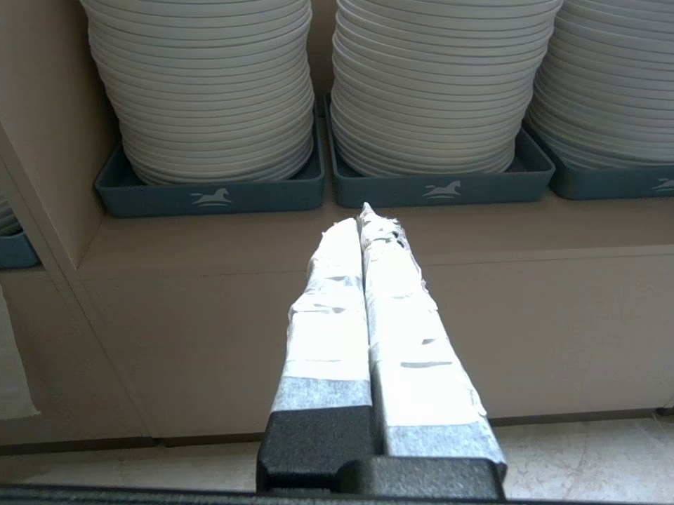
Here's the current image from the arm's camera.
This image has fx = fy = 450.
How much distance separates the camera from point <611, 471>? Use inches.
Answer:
Looks like 27.1 in.
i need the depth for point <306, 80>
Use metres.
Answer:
Roughly 0.522 m from the viewpoint.
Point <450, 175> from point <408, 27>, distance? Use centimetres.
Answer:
About 16.0 cm apart.
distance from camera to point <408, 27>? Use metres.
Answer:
Estimated at 0.425 m.
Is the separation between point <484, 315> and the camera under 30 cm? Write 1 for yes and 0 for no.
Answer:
0
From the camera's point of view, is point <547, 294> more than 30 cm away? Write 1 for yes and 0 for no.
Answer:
1
